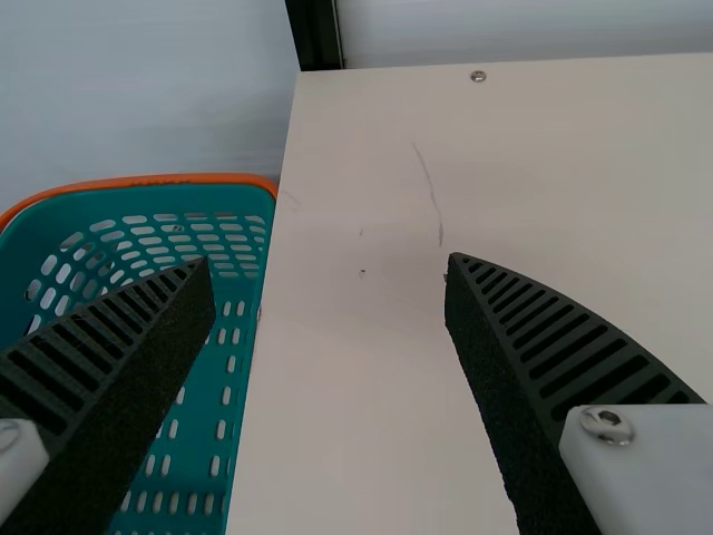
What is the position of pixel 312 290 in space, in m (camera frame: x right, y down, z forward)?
(-0.031, 0.021, 0.303)

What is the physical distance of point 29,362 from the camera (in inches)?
3.25

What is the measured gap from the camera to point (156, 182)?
436mm

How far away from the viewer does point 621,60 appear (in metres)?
0.387

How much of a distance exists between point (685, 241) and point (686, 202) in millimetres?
34

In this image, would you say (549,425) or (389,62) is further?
(389,62)

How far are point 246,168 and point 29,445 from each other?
576 mm

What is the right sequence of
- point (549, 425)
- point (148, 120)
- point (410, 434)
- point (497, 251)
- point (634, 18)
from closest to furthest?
point (549, 425) < point (410, 434) < point (497, 251) < point (634, 18) < point (148, 120)

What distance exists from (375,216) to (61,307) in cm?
35.4

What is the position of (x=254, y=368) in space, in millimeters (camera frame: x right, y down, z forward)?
(-66, 69, 280)

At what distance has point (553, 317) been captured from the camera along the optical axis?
0.093 m

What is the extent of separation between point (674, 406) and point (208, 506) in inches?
18.97

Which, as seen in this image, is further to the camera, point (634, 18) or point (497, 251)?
point (634, 18)

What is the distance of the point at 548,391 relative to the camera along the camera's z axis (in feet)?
0.258

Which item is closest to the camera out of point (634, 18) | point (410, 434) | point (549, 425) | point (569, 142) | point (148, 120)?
point (549, 425)

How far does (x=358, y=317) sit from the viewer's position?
0.291 m

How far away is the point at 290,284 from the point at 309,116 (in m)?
0.164

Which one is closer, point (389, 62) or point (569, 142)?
point (569, 142)

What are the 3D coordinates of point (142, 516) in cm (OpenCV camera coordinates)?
(-22.1, 26.3, 44.2)

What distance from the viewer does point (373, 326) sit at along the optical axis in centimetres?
28.8

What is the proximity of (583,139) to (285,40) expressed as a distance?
0.298 m

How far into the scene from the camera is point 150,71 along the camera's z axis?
0.477 meters

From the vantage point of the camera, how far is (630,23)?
410 mm
